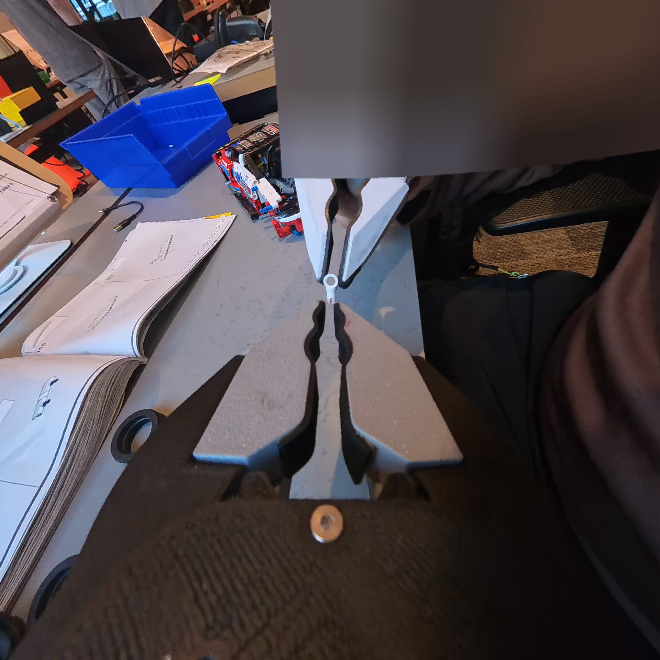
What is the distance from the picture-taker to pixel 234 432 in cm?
7.0

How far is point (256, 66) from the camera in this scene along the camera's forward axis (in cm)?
62.8

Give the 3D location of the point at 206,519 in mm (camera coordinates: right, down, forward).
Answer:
(-22, 34, 50)

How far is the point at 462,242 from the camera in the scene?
0.916m

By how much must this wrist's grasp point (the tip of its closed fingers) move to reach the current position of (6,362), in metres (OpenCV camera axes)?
(-0.344, 0.050, 0.142)

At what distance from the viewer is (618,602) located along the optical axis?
176mm

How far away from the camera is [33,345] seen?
333mm

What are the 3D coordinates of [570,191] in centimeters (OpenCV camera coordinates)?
(23.7, -13.6, 27.4)

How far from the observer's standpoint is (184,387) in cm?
25.9

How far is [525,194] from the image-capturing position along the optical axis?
29.0 cm

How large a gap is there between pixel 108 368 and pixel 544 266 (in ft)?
4.247

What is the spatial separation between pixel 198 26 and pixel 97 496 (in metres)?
4.830

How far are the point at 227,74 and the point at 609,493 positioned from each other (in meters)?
0.967

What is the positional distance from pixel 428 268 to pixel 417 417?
1.037 metres

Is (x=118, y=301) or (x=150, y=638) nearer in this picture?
(x=150, y=638)

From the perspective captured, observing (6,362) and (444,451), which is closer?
(444,451)

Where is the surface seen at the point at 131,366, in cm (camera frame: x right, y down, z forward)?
(-19.6, 3.6, 27.4)

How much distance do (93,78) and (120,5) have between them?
1398 millimetres

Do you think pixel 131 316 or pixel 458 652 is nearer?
pixel 458 652

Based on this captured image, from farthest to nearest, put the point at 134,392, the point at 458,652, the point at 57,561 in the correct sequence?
the point at 134,392
the point at 57,561
the point at 458,652

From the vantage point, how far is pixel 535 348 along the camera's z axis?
27.6cm

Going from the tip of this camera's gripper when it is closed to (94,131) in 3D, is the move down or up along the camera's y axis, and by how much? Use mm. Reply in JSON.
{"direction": "up", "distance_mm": 433}

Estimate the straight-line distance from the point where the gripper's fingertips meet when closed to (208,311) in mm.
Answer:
212

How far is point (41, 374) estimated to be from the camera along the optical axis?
26.3 centimetres

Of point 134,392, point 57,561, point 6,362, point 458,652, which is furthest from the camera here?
point 6,362

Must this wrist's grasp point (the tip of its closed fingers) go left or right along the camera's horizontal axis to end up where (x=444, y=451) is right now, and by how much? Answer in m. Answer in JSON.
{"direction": "right", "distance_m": 0.027}

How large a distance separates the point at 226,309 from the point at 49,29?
9.308 feet
